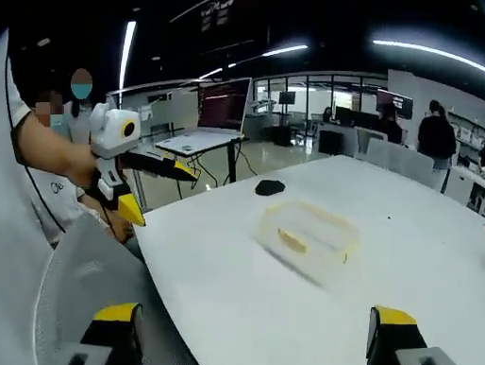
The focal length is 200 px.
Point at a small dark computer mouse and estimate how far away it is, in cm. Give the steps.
Position in the image: (266, 187)
Endpoints: (256, 187), (284, 187)
Size in the image = 284 - 256 = 28 px
Actual size: about 9.5 cm
Depth = focal length * actual size / size in the image = 200 * 9.5 / 28 = 67.9 cm
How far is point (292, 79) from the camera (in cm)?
469.5
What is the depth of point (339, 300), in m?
0.28
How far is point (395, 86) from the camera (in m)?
3.11
